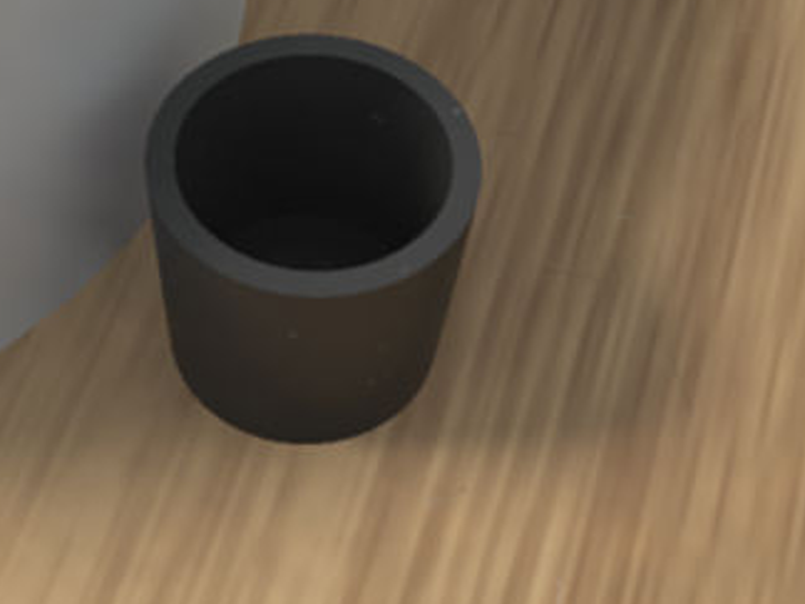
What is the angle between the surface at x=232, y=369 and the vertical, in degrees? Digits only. 4
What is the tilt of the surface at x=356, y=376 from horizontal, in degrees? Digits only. 86
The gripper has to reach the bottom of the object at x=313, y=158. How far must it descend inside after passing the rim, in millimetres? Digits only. 33
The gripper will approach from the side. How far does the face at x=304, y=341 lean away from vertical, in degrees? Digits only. 3
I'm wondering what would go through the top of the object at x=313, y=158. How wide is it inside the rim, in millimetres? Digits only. 36
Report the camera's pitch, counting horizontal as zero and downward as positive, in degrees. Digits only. 55
